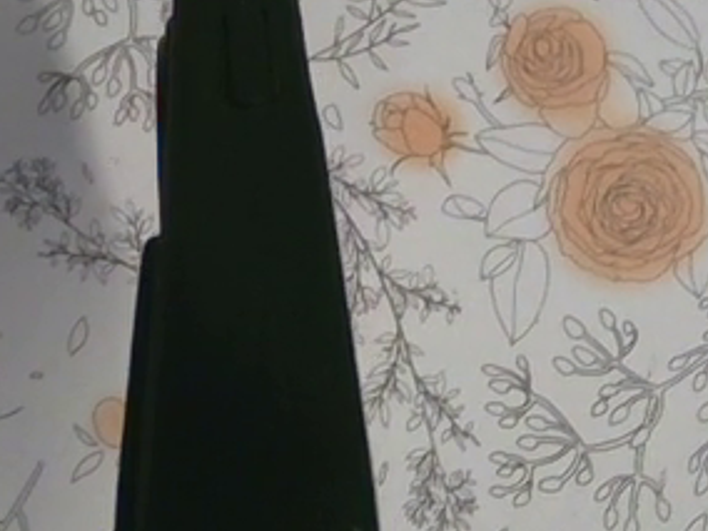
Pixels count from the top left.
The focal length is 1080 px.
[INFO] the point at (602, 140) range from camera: 28 centimeters.
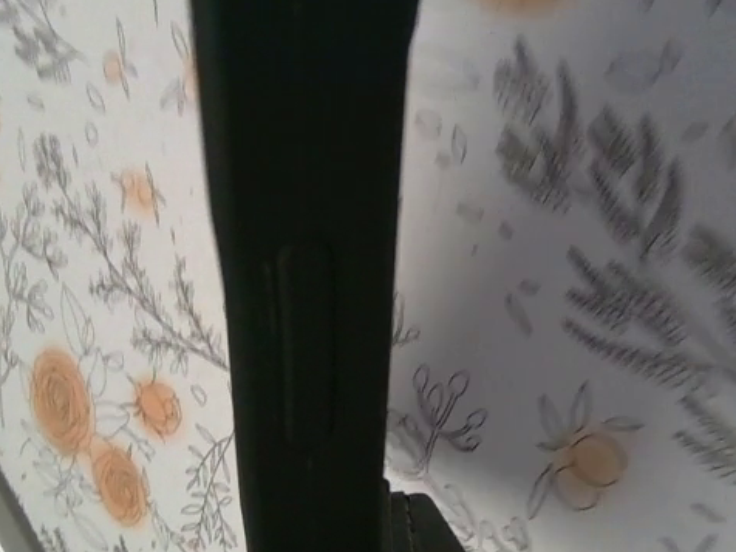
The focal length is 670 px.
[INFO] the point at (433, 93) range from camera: 14 centimeters.
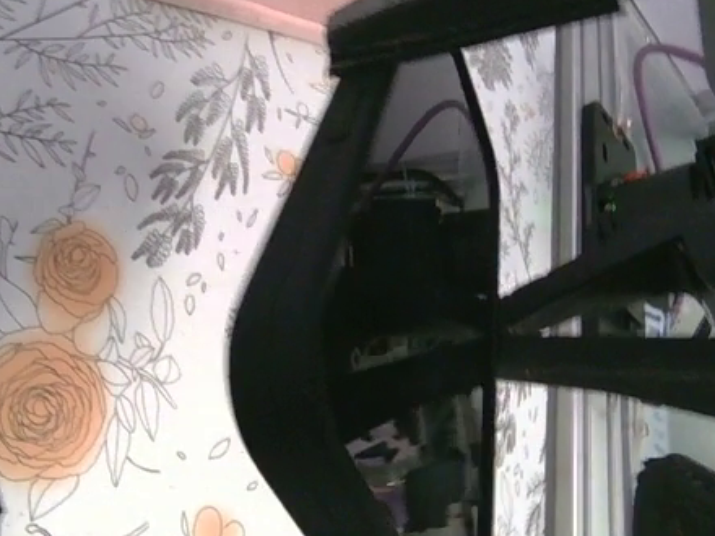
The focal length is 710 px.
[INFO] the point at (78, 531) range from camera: 18 centimeters.
